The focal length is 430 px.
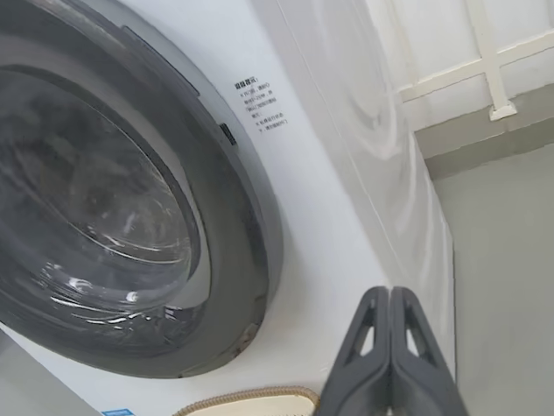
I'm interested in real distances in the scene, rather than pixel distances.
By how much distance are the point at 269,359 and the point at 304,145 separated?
1.011ft

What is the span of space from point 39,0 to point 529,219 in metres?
0.811

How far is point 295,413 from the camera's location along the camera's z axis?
0.576 m

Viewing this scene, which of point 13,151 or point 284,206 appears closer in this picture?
point 284,206

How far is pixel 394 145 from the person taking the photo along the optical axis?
604mm

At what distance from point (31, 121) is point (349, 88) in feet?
1.118

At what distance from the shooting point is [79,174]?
0.570 metres

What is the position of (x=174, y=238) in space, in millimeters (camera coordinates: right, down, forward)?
(-121, 39, 573)

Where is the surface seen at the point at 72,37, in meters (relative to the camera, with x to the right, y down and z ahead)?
(-0.152, -0.129, 0.373)

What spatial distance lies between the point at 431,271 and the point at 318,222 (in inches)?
11.03

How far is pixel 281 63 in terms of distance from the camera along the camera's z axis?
0.372 m

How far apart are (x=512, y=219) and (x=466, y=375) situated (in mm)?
389

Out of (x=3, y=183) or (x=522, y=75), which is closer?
(x=3, y=183)

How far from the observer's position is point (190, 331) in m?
0.528

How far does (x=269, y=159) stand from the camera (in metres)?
0.418

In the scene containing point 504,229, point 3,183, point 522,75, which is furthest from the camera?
point 522,75

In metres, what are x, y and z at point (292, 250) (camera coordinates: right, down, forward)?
(0.018, 0.045, 0.464)

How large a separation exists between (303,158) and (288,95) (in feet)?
0.188

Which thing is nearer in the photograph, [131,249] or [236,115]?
[236,115]

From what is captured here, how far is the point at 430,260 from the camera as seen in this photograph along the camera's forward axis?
63.2cm

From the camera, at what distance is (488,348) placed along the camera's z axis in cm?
59.3

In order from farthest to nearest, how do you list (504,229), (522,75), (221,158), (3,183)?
(522,75), (504,229), (3,183), (221,158)

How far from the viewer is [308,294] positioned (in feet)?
1.608
